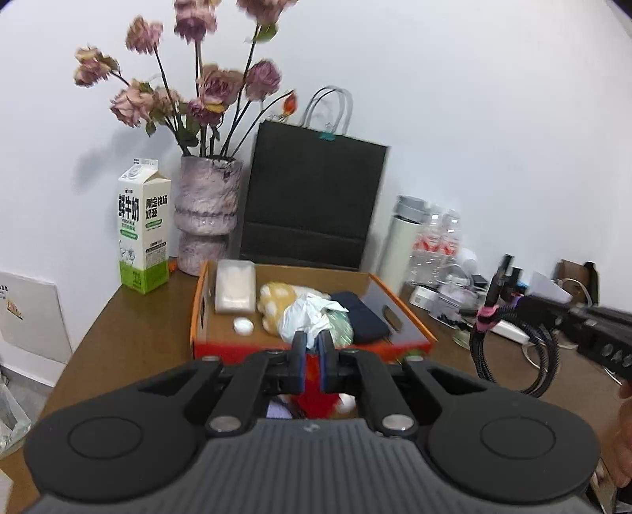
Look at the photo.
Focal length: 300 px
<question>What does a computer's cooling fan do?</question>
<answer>It moves air to carry heat away from the computer's components.</answer>
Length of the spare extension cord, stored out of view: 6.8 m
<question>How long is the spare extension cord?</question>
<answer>6.8 m</answer>
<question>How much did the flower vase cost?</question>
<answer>The photo doesn't show what the vase cost.</answer>
<question>Determine whether the dark blue pouch at [362, 316] or the box at [198, 301] is closer to the camera.</question>
<answer>the box</answer>
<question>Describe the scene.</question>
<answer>A brown table against a white wall holds an open box of small items, with a carton, a vase of dusty pink flowers, a dark paper bag and some bottles behind it. A black gripper fills the foreground, and cables and other black equipment are on the right.</answer>
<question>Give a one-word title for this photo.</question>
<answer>Tabletop</answer>
<question>What is the distance between the camera and the white cap at [243, 326]?</question>
<answer>43.3 cm</answer>
